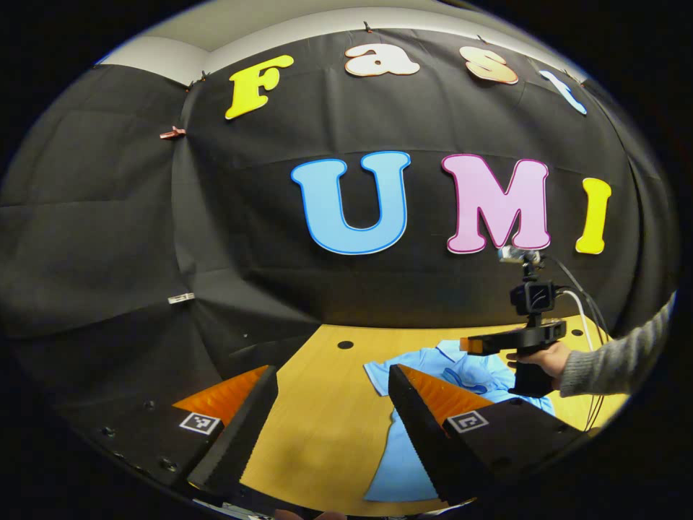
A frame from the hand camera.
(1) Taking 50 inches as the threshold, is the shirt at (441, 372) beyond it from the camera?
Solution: no
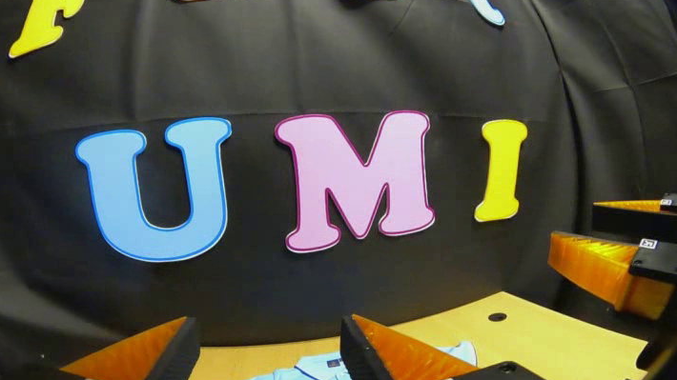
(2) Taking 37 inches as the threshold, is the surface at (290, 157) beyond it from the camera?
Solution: no
